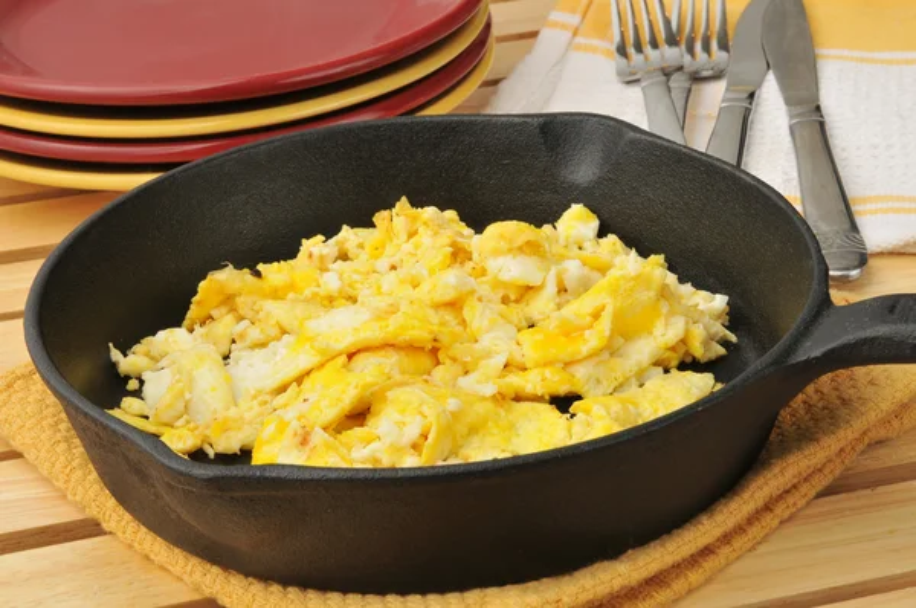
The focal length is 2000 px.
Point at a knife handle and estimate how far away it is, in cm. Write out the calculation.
Location: (825, 196)
Edge pixels: (799, 106), (851, 280)
Size in the image = √((851 - 799)² + (280 - 106)²) = 182 px
Actual size ≈ 7.0 cm
Depth = focal length · actual size / size in the image = 2000 · 7.0 / 182 = 76.9 cm
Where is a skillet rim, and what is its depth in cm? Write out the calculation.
Location: (422, 472)
Edge pixels: (49, 381), (825, 289)
Size in the image = √((825 - 49)² + (381 - 289)²) = 781 px
Actual size ≈ 22.7 cm
Depth = focal length · actual size / size in the image = 2000 · 22.7 / 781 = 58.1 cm
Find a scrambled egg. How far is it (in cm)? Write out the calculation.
Location: (426, 347)
Edge pixels: (124, 375), (724, 315)
Size in the image = √((724 - 124)² + (375 - 315)²) = 603 px
Actual size ≈ 20.2 cm
Depth = focal length · actual size / size in the image = 2000 · 20.2 / 603 = 67.0 cm
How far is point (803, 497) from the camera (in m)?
0.636
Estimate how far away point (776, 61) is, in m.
0.859
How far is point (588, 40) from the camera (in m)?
0.917
